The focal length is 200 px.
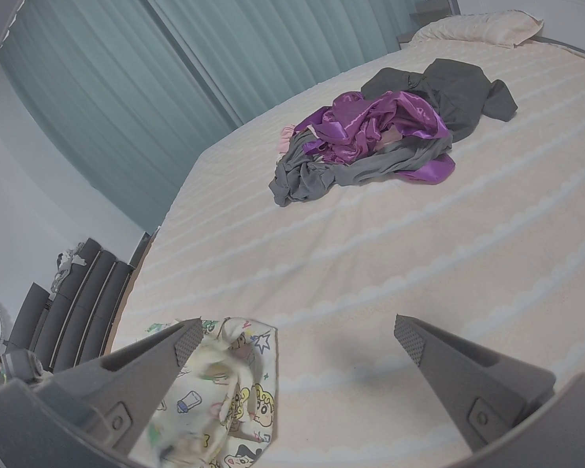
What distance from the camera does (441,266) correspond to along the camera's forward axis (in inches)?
7.46

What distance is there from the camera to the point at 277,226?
0.36 m

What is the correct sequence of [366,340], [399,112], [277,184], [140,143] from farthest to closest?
[140,143]
[277,184]
[399,112]
[366,340]

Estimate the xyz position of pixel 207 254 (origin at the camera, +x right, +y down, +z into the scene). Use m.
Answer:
(-0.184, 0.045, 0.423)

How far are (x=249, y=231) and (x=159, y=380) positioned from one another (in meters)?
0.35

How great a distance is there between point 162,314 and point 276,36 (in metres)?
1.58

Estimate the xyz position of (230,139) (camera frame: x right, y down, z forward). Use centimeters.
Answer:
(-35.2, -52.9, 105.0)

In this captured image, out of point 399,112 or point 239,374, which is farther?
point 399,112

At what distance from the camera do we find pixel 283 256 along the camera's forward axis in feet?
1.02

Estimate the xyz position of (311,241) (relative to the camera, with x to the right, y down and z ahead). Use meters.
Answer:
(0.028, 0.011, 0.305)

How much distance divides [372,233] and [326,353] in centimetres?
15.8

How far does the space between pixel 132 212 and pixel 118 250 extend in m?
0.43

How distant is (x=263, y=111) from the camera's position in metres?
1.33

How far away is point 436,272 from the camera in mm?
189

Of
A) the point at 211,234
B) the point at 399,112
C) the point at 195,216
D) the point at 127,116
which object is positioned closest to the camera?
the point at 399,112

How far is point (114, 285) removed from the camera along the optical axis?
1.47 meters

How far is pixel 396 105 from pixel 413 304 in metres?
0.24

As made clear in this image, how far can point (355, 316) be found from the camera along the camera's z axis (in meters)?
0.21

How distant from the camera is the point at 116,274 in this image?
1.53 metres

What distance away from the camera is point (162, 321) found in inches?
14.09

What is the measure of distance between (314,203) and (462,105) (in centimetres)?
32.4

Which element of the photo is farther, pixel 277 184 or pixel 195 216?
pixel 195 216

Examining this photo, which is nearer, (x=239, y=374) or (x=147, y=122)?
(x=239, y=374)
